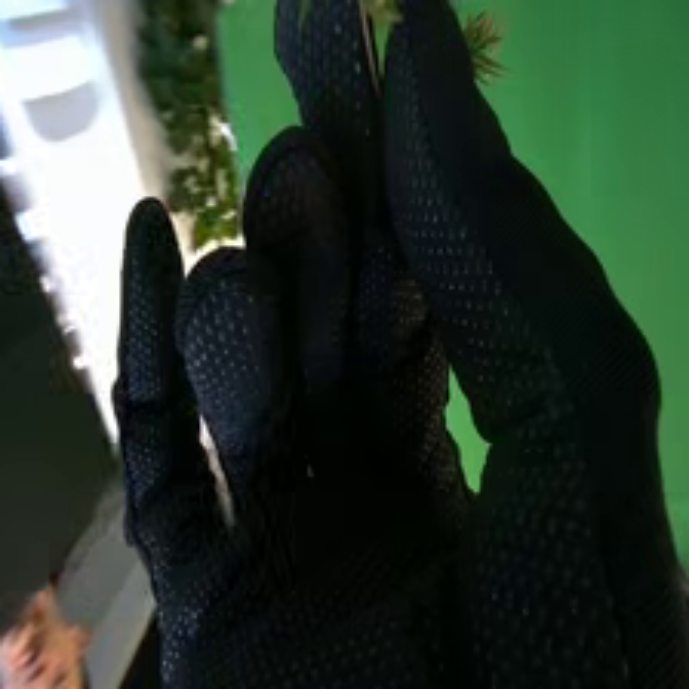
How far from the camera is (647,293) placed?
2.751ft

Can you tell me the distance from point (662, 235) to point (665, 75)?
7.85 inches

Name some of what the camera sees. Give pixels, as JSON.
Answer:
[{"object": "sprig", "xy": [484, 47]}]

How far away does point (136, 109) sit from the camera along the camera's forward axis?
2.67 metres

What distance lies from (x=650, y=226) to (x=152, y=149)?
10.134 ft

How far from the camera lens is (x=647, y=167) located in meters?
0.78

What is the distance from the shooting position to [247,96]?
2.948 ft

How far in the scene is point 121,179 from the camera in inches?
104.94

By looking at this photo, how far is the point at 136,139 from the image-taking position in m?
2.67

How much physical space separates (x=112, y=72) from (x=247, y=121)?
2.28 metres

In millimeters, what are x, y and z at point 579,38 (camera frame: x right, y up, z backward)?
(514, 378, -762)

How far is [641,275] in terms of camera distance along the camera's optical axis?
2.741 ft

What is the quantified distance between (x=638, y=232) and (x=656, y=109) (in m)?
0.15

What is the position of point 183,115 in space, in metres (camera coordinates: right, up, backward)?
(-1.292, 1.002, -2.714)

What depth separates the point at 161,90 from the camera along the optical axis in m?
2.69
